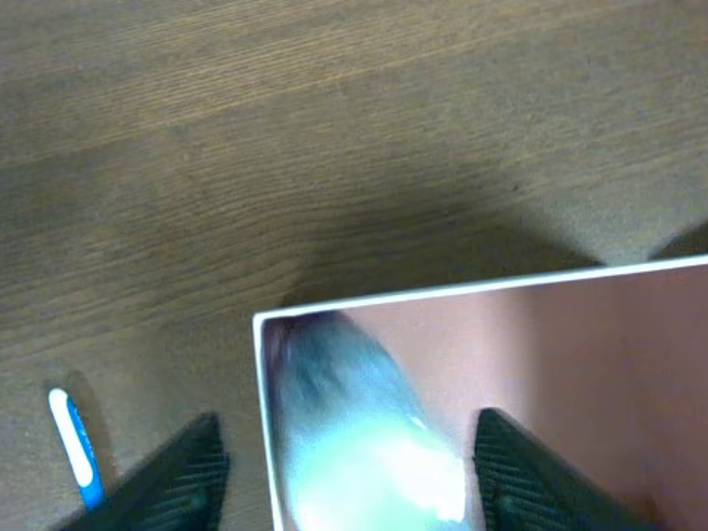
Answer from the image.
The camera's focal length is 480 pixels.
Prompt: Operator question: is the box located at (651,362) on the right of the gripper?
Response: Yep.

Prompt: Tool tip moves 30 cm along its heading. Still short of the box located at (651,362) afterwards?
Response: Nope.

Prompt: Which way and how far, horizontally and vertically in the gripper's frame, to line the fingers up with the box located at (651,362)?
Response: 15.6 cm right and 8.3 cm down.

